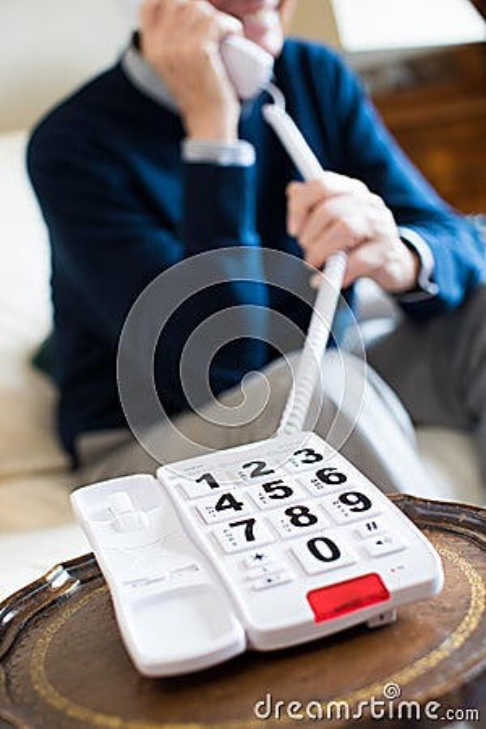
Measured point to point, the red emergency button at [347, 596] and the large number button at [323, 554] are 33 mm apart.
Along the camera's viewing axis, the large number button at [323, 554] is 960 mm out.
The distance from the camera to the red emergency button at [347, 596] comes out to 937 mm.
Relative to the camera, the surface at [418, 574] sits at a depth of 949 mm.
